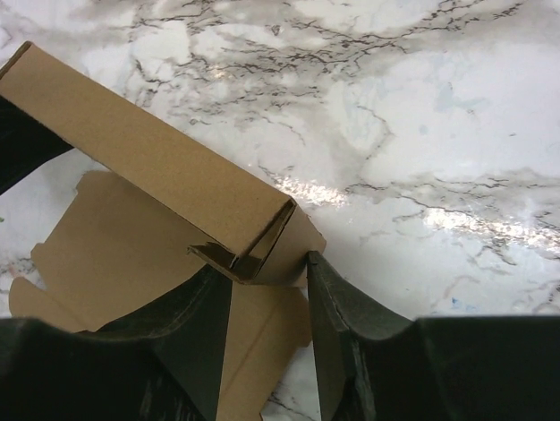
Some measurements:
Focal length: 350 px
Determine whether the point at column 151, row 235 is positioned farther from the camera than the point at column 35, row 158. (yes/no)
Yes.
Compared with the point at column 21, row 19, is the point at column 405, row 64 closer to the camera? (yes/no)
Yes.
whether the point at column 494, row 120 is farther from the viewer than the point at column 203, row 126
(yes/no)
No.
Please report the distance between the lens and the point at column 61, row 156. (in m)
Approximately 0.234 meters.
